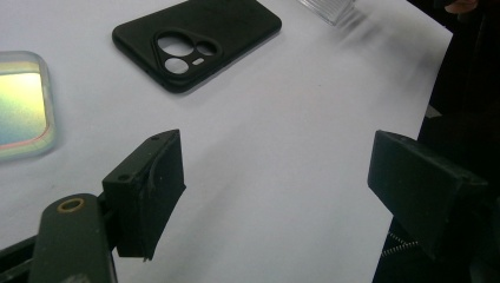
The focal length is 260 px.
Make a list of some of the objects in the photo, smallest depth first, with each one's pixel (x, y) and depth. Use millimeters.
- clear iridescent case: [27, 127]; 152 mm
- black phone case: [219, 31]; 239 mm

